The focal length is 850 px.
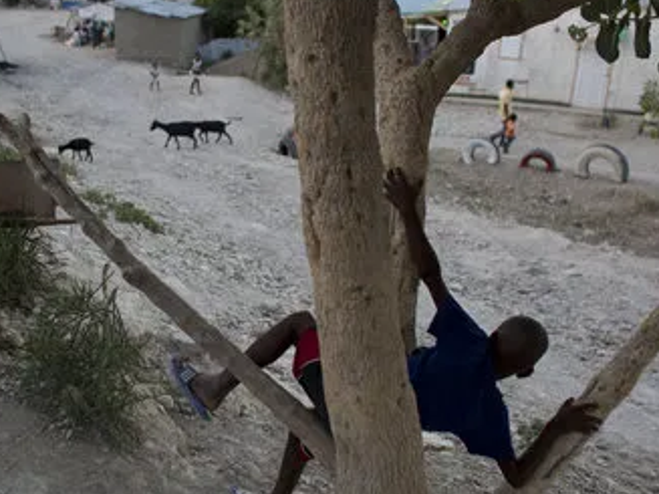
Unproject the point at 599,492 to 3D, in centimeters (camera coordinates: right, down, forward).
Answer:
(143, 131, 470)

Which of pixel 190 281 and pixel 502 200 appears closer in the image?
pixel 190 281

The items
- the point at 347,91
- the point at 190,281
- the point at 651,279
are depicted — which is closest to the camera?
the point at 347,91

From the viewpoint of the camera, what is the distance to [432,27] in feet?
71.9

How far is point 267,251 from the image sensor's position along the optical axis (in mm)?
8914

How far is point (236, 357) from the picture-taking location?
9.05ft

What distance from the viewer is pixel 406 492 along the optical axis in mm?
2618

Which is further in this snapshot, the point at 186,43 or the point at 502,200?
the point at 186,43

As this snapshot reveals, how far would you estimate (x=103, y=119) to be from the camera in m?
15.9

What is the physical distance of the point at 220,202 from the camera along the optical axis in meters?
10.7

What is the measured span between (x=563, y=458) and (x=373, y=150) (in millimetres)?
1222

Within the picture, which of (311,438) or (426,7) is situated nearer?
(311,438)

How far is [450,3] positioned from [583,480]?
17.6 m

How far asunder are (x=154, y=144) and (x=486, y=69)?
10.3 metres

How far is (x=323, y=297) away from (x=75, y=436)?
150cm

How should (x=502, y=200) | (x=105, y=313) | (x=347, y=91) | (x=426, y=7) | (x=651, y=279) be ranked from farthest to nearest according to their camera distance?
(x=426, y=7), (x=502, y=200), (x=651, y=279), (x=105, y=313), (x=347, y=91)

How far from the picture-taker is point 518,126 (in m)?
18.7

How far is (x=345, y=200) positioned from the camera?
2295 mm

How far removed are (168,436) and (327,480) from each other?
815mm

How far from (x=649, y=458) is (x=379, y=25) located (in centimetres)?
360

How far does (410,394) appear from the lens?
255 centimetres

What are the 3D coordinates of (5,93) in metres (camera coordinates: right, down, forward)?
(-6.69, -3.16, 17.05)

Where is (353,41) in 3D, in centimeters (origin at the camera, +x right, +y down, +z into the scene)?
(6, -53, 221)
